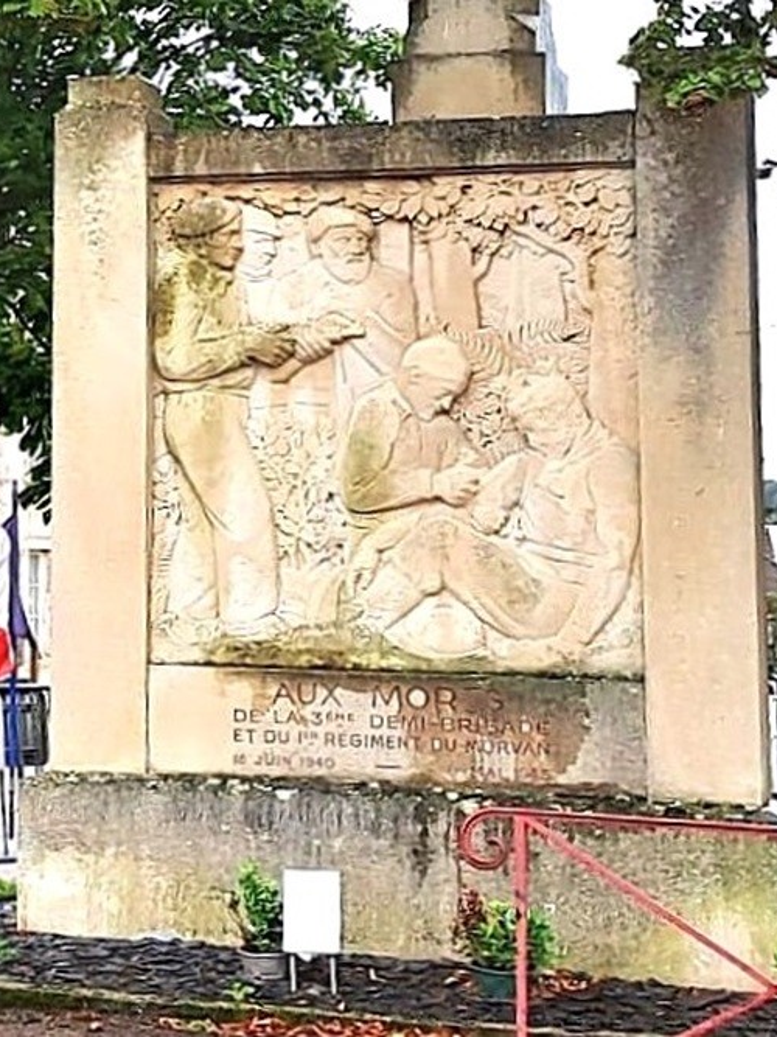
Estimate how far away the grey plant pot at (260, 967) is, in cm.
725.0
